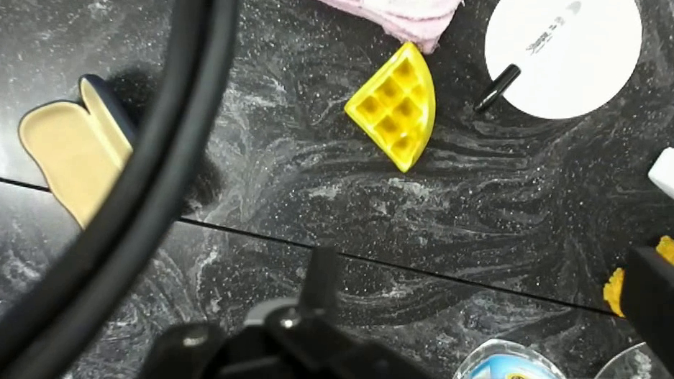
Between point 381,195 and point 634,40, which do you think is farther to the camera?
point 381,195

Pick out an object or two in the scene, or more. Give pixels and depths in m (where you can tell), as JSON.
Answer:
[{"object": "sharpie", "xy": [499, 88], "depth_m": 0.407}, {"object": "white bowl", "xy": [598, 78], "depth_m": 0.411}, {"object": "glasses case", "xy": [70, 149]}, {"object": "dark table", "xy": [491, 185], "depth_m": 0.488}]

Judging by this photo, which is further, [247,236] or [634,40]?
[247,236]

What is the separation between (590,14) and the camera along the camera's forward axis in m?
0.420

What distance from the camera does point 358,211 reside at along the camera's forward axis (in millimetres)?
521

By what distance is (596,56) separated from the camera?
41.4 cm

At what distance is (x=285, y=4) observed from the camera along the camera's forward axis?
0.489 m

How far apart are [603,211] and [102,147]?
19.19 inches

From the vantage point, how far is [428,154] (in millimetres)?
493

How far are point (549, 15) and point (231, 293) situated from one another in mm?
409

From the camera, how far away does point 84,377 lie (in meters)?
0.633

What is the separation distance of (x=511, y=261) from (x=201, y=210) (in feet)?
1.038

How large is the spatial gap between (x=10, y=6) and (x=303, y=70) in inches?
11.43

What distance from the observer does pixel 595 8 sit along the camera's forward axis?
0.415 metres

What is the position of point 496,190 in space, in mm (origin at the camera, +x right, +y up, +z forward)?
(151, -1, 488)

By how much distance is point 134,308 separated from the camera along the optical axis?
59.7 cm

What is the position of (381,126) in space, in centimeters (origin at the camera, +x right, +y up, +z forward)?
(4.0, 5.6, 46.8)

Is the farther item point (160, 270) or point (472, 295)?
point (160, 270)
